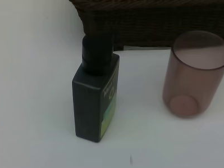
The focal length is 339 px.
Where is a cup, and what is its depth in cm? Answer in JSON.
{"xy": [196, 76], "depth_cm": 38.0}
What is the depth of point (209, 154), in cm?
41.8
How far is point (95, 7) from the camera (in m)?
0.444
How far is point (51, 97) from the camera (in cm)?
46.9
